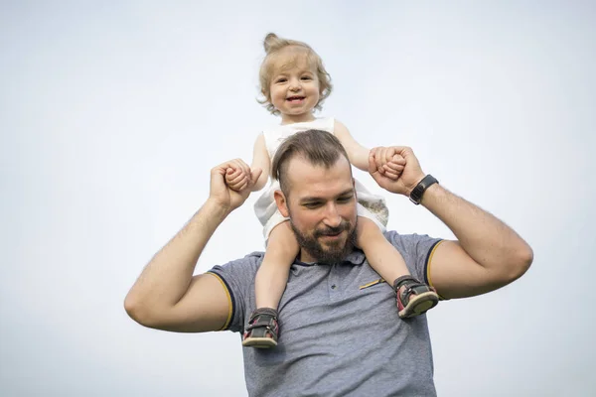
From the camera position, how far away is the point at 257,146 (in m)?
4.17

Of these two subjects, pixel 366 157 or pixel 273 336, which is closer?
pixel 273 336

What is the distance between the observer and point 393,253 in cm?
338

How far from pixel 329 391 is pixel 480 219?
1272 mm

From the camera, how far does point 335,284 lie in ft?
11.3

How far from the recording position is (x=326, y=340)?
125 inches

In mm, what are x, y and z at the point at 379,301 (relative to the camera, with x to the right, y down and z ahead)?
(469, 589, 3307)

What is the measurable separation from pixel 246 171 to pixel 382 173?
85 centimetres

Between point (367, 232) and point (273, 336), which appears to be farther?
point (367, 232)

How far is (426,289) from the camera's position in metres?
2.94

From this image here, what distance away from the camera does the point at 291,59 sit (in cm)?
416

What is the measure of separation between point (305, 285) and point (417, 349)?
28.9 inches

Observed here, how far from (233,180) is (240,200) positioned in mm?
157

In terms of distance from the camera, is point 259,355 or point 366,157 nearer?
point 259,355

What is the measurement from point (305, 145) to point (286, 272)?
0.79 m

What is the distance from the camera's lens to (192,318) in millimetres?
3215

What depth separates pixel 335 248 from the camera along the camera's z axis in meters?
3.43

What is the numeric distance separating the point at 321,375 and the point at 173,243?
3.61 ft

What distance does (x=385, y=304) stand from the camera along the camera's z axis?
3.30 metres

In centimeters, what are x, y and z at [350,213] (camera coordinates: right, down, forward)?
(31, 9, 339)

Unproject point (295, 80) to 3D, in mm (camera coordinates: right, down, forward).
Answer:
(-18, -837, 4105)
